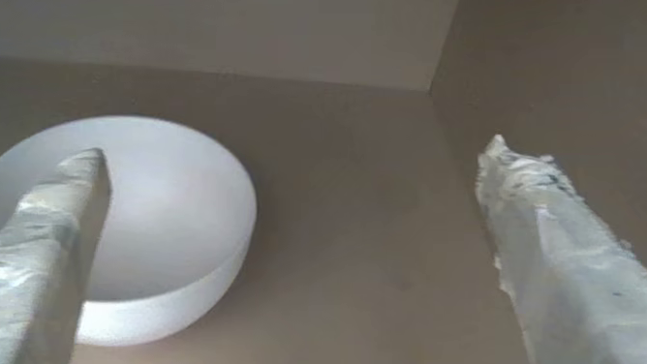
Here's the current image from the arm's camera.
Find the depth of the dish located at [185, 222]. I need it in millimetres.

305 millimetres, roughly.

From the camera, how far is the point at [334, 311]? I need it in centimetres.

I'd say 30.8 centimetres.

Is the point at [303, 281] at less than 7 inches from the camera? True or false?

False.

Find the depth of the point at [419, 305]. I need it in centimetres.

That's 32.0 centimetres.

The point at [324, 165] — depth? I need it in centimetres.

It's about 39.5 centimetres away.

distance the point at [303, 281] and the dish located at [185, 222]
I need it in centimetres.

Around 6.7 centimetres, point to point.

